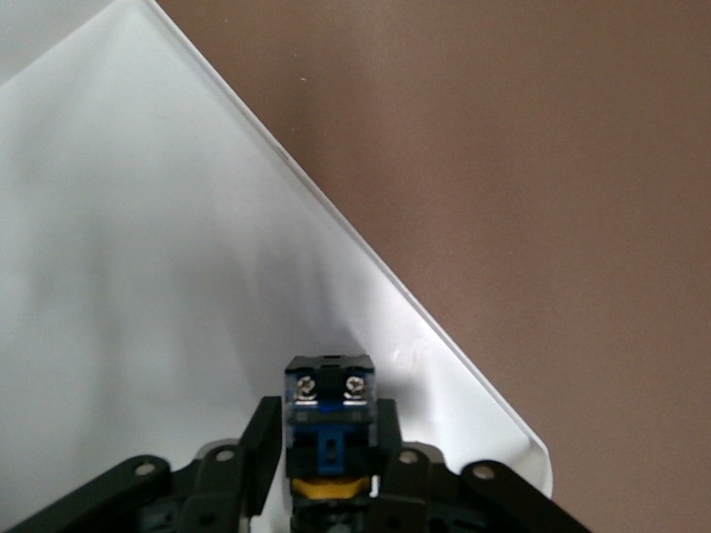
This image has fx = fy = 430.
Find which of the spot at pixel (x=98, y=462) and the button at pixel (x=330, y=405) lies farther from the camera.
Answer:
the spot at pixel (x=98, y=462)
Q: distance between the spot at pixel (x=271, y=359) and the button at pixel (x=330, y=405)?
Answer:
4.8cm
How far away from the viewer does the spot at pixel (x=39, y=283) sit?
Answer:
16.5cm
